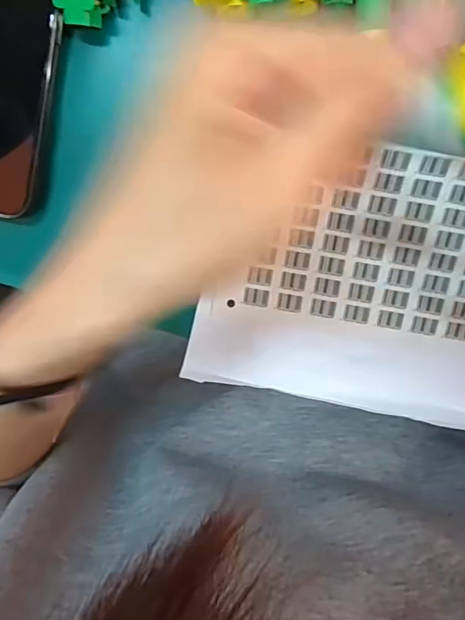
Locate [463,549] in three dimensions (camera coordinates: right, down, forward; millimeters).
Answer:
(114, 117, 227)

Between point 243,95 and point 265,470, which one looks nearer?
point 243,95

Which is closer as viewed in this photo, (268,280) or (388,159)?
(388,159)

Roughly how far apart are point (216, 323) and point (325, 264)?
0.241 feet

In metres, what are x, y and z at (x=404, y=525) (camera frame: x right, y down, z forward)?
(0.090, 0.111, 0.241)

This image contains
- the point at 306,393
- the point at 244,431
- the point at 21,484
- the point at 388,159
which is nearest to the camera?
the point at 388,159

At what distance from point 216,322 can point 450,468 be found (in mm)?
184

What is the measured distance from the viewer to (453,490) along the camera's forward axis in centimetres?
28.3

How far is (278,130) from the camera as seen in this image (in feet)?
0.368

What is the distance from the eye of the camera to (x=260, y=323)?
0.268m

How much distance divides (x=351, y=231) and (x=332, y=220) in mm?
12

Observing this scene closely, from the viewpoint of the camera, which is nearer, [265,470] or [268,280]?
[268,280]

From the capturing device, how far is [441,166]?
0.217 meters

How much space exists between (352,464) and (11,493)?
0.195m

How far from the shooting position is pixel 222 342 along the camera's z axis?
0.270 m

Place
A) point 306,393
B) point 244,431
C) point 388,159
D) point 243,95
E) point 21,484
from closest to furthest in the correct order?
1. point 243,95
2. point 388,159
3. point 21,484
4. point 306,393
5. point 244,431

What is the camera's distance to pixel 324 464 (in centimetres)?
30.1

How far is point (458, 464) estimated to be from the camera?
301 millimetres

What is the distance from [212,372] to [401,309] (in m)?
0.117

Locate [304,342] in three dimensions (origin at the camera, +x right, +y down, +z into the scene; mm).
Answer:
(44, 18, 270)

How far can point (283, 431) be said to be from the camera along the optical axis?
314 mm

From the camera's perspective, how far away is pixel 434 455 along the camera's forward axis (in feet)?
1.014

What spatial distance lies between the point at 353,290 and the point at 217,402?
12.6 cm
